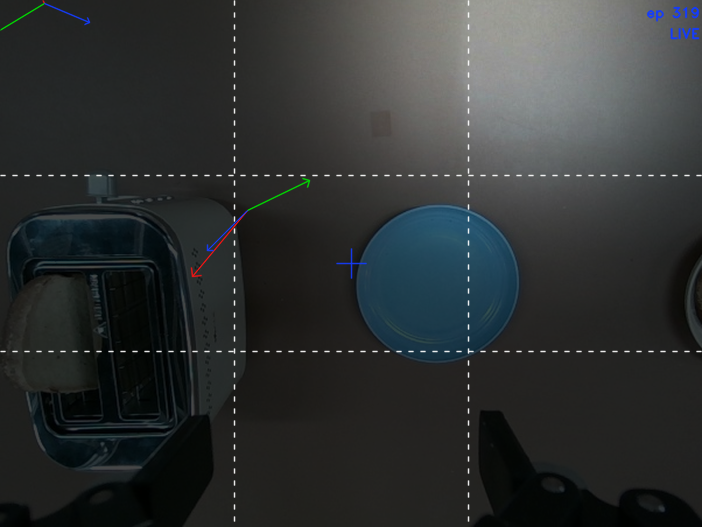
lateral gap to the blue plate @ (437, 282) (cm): 8.6 right
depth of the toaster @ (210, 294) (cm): 44.3
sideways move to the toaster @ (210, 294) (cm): 15.4 left
